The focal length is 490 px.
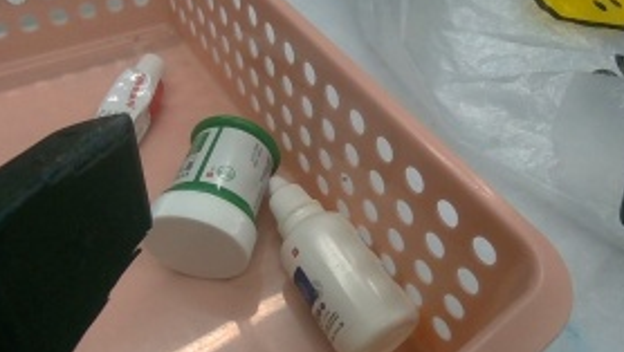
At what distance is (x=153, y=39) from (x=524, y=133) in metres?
0.224

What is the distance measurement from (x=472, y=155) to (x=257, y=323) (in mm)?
137

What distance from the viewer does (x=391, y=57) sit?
303 millimetres

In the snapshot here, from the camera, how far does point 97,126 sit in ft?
0.263

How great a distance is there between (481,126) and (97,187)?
0.739 feet

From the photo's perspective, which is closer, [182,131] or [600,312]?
[600,312]

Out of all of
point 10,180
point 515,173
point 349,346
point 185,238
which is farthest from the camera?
point 515,173

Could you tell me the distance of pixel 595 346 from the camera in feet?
0.597

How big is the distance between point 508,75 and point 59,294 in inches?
10.93

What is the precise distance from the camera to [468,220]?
13.2 centimetres

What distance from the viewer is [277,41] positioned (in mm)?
192

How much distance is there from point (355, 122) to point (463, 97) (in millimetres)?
137

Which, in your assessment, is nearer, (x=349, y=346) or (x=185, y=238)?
(x=349, y=346)

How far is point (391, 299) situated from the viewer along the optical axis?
16.2 cm

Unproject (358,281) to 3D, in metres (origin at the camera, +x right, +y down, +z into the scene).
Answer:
(0.016, 0.036, 0.166)

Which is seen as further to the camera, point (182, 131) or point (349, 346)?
point (182, 131)

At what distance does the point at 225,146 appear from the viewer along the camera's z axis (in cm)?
19.5

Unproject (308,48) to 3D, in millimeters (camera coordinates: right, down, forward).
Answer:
(-1, -46, 173)

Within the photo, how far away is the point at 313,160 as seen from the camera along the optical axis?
20.3cm

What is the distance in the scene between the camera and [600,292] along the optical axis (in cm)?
19.6

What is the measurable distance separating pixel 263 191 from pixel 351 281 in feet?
0.189

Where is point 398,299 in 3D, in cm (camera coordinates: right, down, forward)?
(2.9, 4.1, 16.3)

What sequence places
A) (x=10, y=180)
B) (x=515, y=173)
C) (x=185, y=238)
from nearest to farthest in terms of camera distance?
(x=10, y=180), (x=185, y=238), (x=515, y=173)
